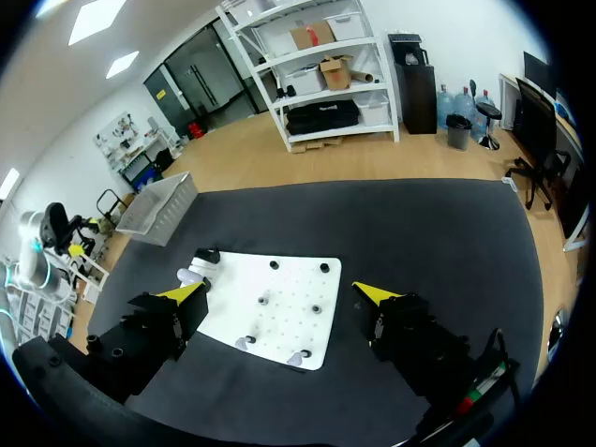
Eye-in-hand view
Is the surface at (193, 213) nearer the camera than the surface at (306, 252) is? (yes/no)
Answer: no
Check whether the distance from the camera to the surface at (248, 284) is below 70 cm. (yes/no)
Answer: yes
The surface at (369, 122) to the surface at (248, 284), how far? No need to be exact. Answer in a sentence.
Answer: A string stretched from the surface at (369, 122) to the surface at (248, 284) would measure 180 cm.
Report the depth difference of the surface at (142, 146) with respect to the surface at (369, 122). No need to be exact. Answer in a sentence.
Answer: The difference in camera distance, the surface at (142, 146) minus the surface at (369, 122), is 151 cm.
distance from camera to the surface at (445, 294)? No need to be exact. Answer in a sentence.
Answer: As far as I can tell, the surface at (445, 294) is 19 cm from the camera.
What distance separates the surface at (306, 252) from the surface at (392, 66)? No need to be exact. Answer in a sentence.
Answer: Measured in 3D, the distance from the surface at (306, 252) to the surface at (392, 66) is 213 cm.
